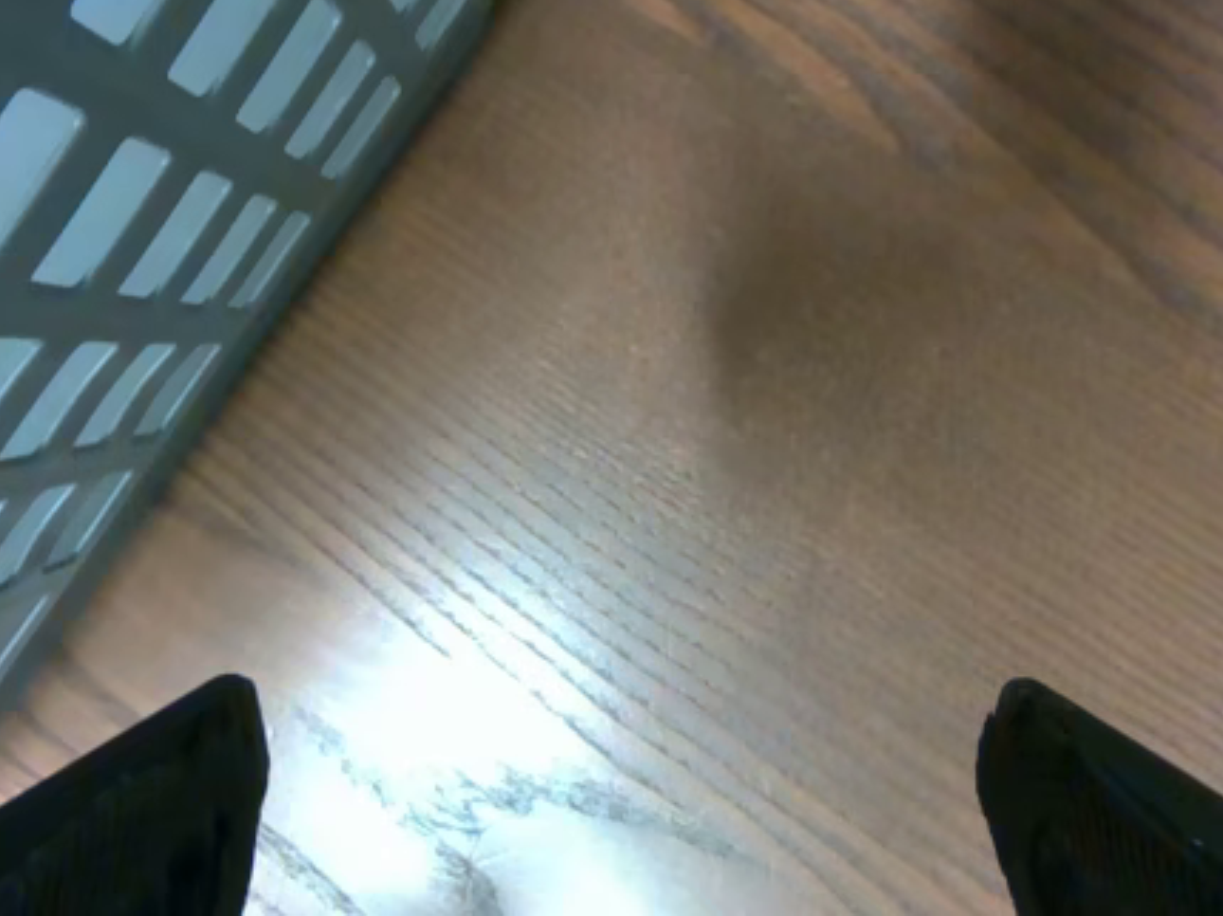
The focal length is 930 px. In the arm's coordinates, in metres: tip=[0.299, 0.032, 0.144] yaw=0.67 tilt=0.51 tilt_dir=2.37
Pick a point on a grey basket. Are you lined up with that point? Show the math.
Grey basket: pixel (69, 95)
Going straight down, the gripper lands at: (648, 556)
Error right in the image ≈ -0.071 m
Error up in the image ≈ 0.074 m
Image right, in the arm's axes = (cos(yaw), sin(yaw)) = (cos(0.67), sin(0.67)) = (0.784, 0.621)
Image up, in the arm's axes = (-sin(yaw), cos(yaw)) = (-0.621, 0.784)
Move = error right · image right + error up · image up = -0.071 · (0.784, 0.621) + 0.074 · (-0.621, 0.784) = (-0.102, 0.014) m
New position = tip + move = (0.299, 0.032) + (-0.102, 0.014) = (0.197, 0.046) m
Length of the move = √((-0.102)² + 0.014²) = 0.103 m
Lined up (within 0.02 m)? 0.103 ≥ 0.02, so no
